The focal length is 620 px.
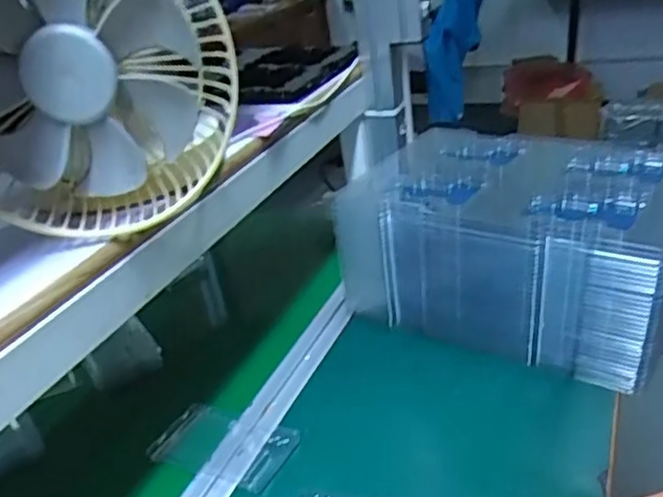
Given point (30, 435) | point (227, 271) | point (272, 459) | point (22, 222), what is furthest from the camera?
point (227, 271)

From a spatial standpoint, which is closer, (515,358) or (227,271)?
(515,358)

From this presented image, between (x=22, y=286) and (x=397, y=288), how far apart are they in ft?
1.180

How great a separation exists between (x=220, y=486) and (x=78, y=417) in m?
0.208

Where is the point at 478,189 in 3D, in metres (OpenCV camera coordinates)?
(0.152, -0.056, 0.646)

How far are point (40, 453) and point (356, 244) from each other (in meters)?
0.398

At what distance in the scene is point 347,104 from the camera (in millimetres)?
772

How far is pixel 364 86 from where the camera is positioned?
2.631 ft

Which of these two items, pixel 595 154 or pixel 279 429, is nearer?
pixel 279 429

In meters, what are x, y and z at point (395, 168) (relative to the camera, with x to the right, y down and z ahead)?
(0.071, -0.082, 0.703)

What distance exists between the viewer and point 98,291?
421mm

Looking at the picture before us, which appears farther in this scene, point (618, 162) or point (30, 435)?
point (618, 162)

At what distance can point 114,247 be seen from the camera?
0.434m

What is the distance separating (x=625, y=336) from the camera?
0.539 meters

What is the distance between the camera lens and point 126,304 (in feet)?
1.465

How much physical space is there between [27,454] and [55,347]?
0.915ft

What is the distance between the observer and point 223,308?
1018mm

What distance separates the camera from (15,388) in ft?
1.185

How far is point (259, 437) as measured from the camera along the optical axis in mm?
559

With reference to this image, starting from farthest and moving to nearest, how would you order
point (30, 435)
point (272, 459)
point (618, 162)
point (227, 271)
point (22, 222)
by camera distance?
point (227, 271), point (618, 162), point (30, 435), point (272, 459), point (22, 222)

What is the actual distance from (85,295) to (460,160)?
459mm

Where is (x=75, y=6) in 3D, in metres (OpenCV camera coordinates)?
(-0.150, -0.137, 0.400)

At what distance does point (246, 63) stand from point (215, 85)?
384 mm
